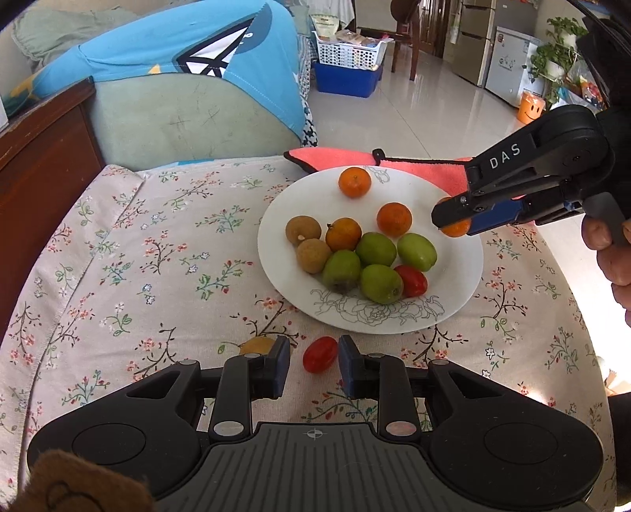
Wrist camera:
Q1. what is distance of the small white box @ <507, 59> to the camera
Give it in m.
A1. 1.658

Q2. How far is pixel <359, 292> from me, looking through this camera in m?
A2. 0.225

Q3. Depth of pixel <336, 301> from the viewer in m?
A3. 0.216

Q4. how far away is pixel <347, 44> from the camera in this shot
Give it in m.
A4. 1.254

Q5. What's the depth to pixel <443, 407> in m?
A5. 0.073

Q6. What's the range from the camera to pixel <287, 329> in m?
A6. 0.209

